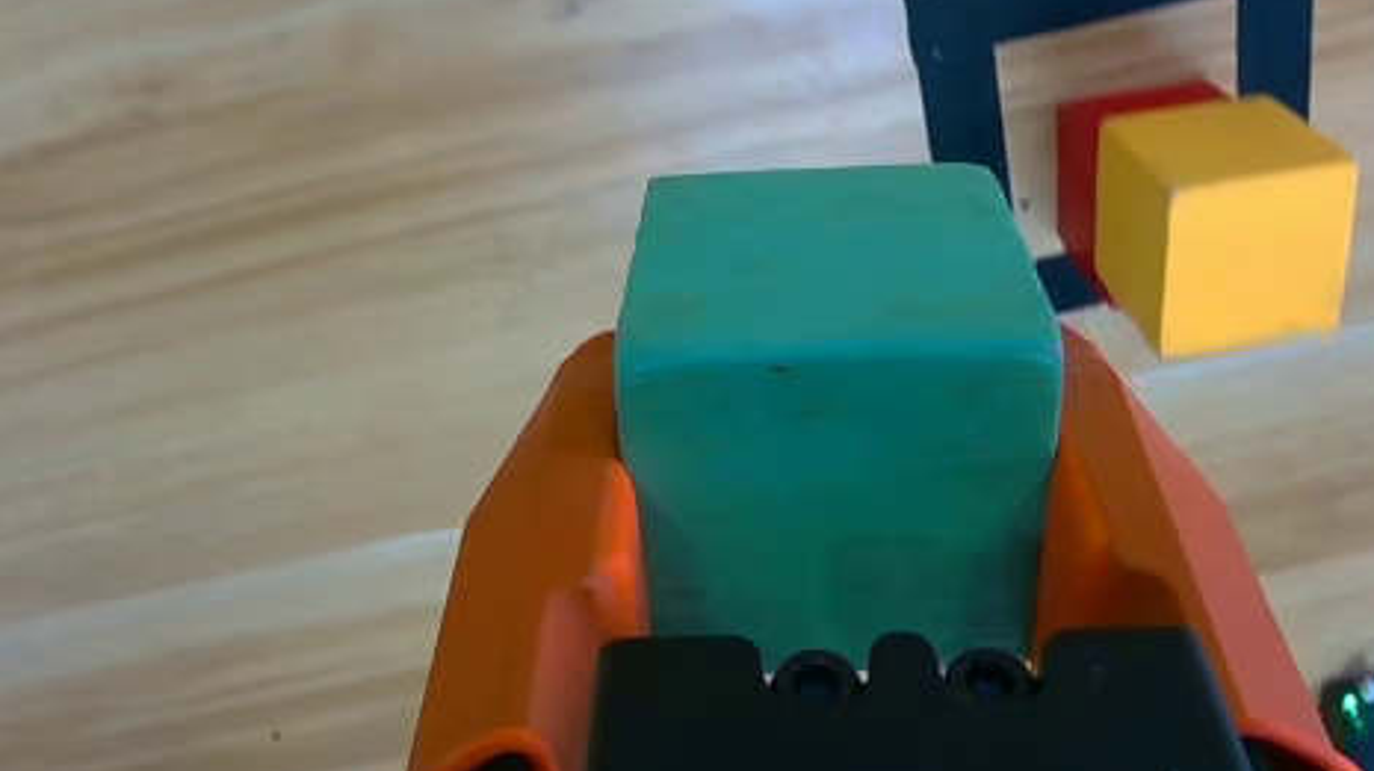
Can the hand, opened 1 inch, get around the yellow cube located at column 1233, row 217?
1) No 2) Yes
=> 1)
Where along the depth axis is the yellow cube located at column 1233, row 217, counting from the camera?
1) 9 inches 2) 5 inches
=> 1)
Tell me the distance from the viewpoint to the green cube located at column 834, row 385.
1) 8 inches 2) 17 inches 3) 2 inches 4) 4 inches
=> 4)
